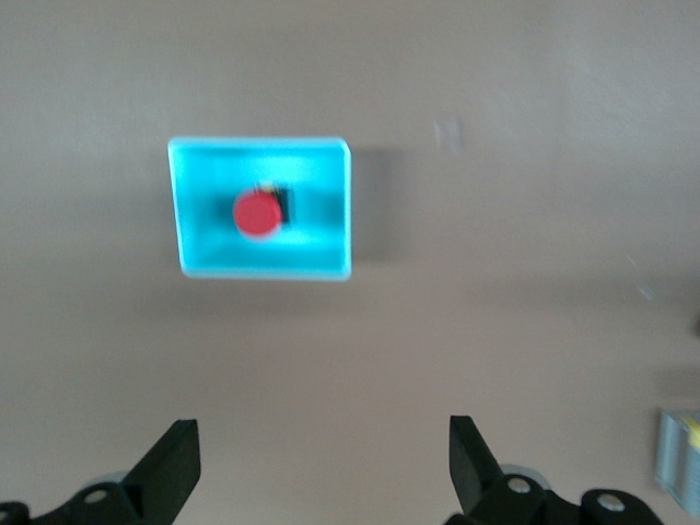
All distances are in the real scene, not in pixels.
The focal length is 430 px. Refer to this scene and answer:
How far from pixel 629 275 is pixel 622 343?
7.3 cm

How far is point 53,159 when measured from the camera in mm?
413

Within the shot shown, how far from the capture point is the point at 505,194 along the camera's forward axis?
1.296ft

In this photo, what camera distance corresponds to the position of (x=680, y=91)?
36.3 cm

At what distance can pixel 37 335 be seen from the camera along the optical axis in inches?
18.38

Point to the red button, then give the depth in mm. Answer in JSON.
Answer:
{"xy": [259, 214], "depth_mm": 335}

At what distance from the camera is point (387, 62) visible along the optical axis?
0.37 metres

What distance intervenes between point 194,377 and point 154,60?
1.059 ft

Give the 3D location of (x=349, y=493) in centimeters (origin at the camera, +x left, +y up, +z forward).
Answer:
(0.5, -26.8, 49.8)

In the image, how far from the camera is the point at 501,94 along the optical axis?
0.37 meters

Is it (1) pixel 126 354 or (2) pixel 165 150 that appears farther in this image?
(1) pixel 126 354

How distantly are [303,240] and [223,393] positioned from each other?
200mm

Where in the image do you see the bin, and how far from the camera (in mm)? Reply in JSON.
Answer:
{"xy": [329, 197], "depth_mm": 406}

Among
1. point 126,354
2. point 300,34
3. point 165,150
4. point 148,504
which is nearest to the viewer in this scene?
point 148,504

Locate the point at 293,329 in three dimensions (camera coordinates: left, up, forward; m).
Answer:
(0.063, -0.066, 0.446)

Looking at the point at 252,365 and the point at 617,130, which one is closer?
the point at 617,130

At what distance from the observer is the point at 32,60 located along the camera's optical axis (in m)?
0.39

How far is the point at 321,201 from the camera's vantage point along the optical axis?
0.41 m

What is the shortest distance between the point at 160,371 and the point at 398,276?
28.5 centimetres
